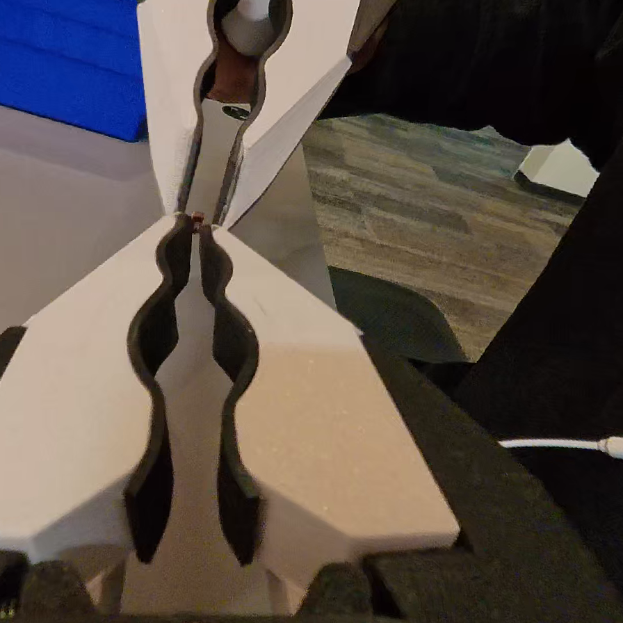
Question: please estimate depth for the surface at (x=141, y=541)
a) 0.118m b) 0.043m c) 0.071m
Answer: c)

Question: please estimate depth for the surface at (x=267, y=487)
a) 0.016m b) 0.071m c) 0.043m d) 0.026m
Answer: b)

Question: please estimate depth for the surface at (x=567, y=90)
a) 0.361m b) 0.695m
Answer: a)

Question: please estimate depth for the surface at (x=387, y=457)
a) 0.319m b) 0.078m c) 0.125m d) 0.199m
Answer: b)

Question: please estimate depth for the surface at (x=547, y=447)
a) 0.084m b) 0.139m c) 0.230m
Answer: c)

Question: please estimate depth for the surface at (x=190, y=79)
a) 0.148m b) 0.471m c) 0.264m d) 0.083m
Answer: a)

